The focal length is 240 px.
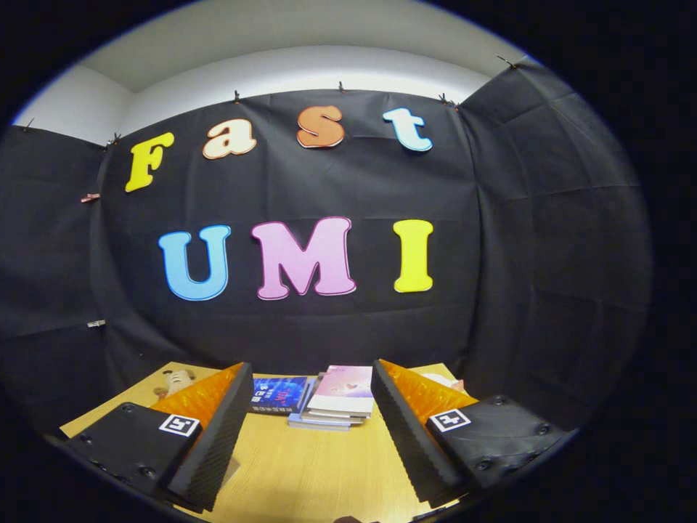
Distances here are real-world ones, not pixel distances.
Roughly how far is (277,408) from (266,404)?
0.112 ft

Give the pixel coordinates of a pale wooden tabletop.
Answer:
[314,476]

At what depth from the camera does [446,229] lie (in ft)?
3.06

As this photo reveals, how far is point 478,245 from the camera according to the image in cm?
94.8

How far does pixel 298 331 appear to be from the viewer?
2.799 feet

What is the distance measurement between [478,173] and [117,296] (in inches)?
74.63

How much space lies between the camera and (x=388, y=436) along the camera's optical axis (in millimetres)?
429

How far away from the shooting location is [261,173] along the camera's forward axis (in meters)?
0.85

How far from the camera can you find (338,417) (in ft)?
1.51

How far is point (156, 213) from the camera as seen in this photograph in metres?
0.80

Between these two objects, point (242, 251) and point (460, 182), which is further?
point (460, 182)

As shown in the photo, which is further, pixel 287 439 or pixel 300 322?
pixel 300 322

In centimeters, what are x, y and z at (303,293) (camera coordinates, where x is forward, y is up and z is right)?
(85.9, -13.7, -16.6)

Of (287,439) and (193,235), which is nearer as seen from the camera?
(287,439)

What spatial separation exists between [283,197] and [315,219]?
15.9cm

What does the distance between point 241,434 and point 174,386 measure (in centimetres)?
30.2

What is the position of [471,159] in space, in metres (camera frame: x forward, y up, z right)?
(0.958, 0.570, 0.623)

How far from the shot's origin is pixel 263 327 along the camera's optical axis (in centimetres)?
84.0
